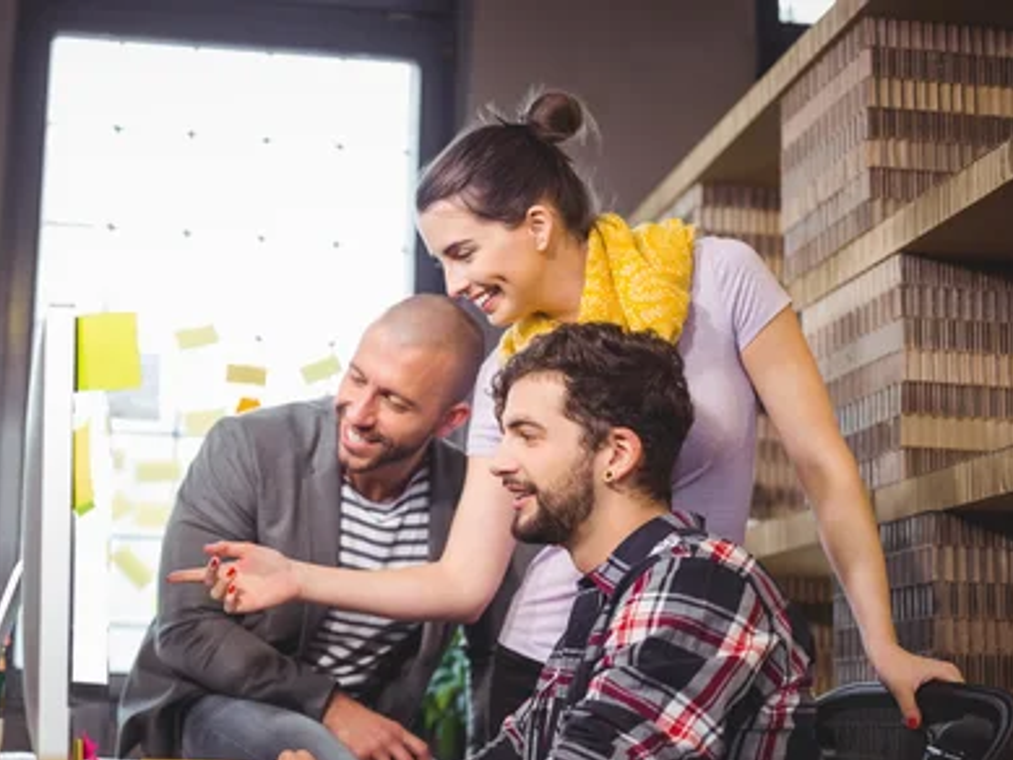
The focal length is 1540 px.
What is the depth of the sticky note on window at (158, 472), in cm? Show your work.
Endpoints: (134, 472), (181, 470)
Real size ~ 11.9 cm
Apparent size = sqrt((181 - 134)**2 + (472 - 470)**2) = 47 px
Distance = focal length * real size / apparent size = 1540 * 11.9 / 47 = 389.9 cm
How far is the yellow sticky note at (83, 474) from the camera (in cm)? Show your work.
Endpoints: (83, 424), (83, 515)
Real size ~ 8.3 cm
Apparent size = 515 - 424 = 91 px
Distance = focal length * real size / apparent size = 1540 * 8.3 / 91 = 140.5 cm
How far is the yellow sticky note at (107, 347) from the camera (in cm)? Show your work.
Endpoints: (107, 312), (107, 392)
Real size ~ 6.9 cm
Apparent size = 392 - 312 = 80 px
Distance = focal length * real size / apparent size = 1540 * 6.9 / 80 = 132.8 cm
